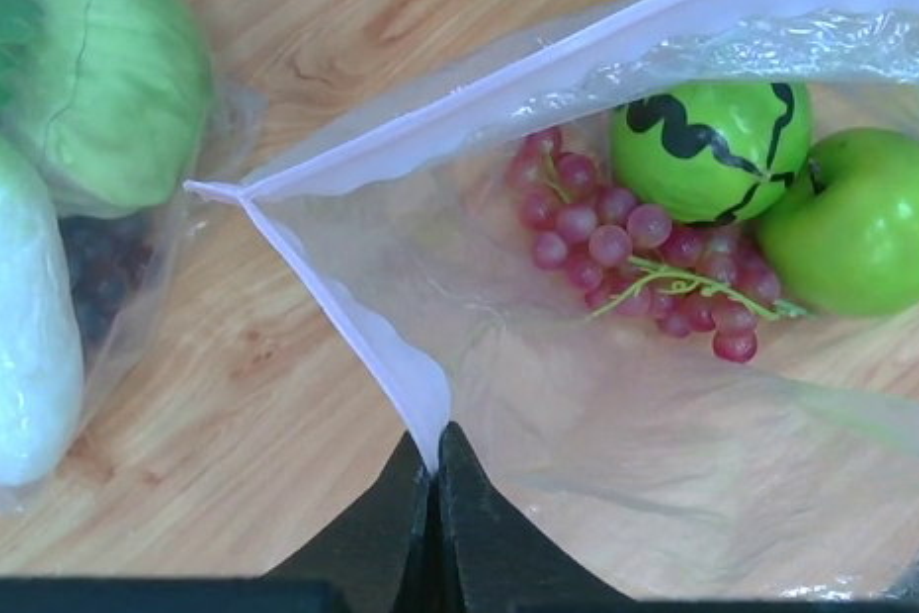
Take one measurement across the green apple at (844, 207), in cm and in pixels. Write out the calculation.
Physical span ≈ 7.7 cm
Opposite edges: (844, 131), (844, 315)
Span in the image = 315 - 131 = 184 px
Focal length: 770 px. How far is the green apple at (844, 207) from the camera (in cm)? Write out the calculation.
Depth = focal length * physical span / span in the image = 770 * 7.7 / 184 = 32.2 cm
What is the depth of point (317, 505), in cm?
34.8
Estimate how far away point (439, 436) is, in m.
0.125
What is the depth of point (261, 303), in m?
0.358
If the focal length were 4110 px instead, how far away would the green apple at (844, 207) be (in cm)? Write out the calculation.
Depth = focal length * physical span / span in the image = 4110 * 7.7 / 184 = 172.0 cm
